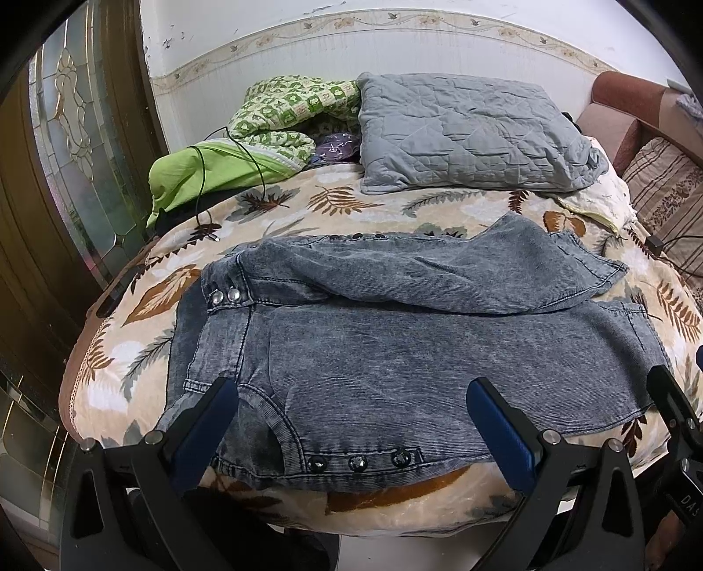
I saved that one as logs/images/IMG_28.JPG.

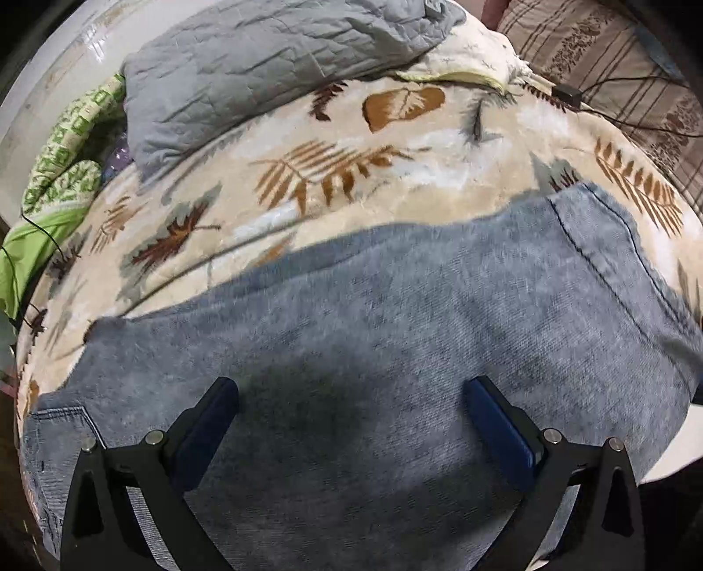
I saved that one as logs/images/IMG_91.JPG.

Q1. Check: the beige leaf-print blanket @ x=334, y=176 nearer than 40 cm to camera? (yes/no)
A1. yes

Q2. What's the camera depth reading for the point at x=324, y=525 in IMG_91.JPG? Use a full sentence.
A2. The camera depth at the point at x=324, y=525 in IMG_91.JPG is 8.0 cm.

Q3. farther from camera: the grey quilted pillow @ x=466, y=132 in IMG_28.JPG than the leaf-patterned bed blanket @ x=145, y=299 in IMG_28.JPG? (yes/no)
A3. yes

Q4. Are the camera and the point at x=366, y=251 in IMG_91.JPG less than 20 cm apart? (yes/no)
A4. yes

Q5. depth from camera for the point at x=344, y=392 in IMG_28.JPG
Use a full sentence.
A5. From the lens, the point at x=344, y=392 in IMG_28.JPG is about 21.0 cm away.

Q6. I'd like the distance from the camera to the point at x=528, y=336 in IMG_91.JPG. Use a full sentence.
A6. The distance between the lens and the point at x=528, y=336 in IMG_91.JPG is 9.8 cm.

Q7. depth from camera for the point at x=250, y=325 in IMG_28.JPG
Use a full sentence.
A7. The distance between the camera and the point at x=250, y=325 in IMG_28.JPG comes out to 26.8 cm.

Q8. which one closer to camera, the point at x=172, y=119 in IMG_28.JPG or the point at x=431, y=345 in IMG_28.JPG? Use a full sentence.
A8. Weighing the point at x=172, y=119 in IMG_28.JPG against the point at x=431, y=345 in IMG_28.JPG for camera distance, the nearer is the point at x=431, y=345 in IMG_28.JPG.

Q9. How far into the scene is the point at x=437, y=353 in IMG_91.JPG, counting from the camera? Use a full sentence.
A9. In camera coordinates, the point at x=437, y=353 in IMG_91.JPG has a depth of 10.6 cm.

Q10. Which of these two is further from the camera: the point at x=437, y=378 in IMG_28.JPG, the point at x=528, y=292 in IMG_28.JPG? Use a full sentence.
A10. Of the point at x=437, y=378 in IMG_28.JPG and the point at x=528, y=292 in IMG_28.JPG, the more remote from the camera is the point at x=528, y=292 in IMG_28.JPG.

